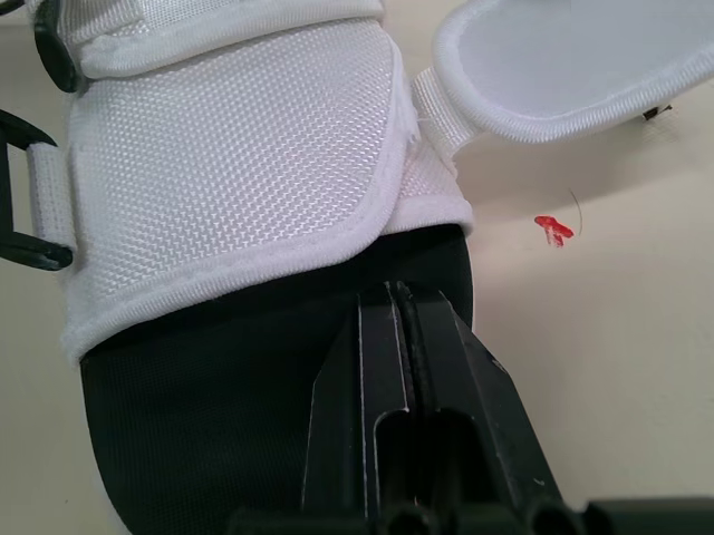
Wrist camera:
1. How far off is pixel (x=146, y=326) from whoever took this picture?
[a] 9.3 cm
[b] 18.9 cm
[a]
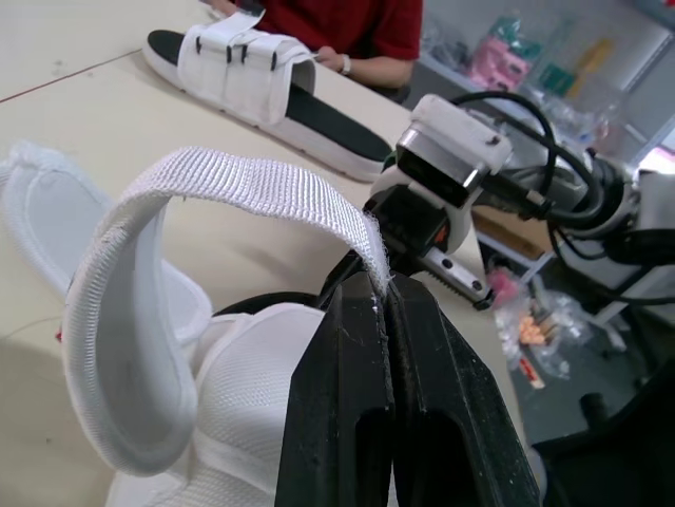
2. How far off is the white webbing strap at pixel (x=237, y=181) from whoever took this picture?
[a] 7.2 cm
[b] 15.7 cm
[a]
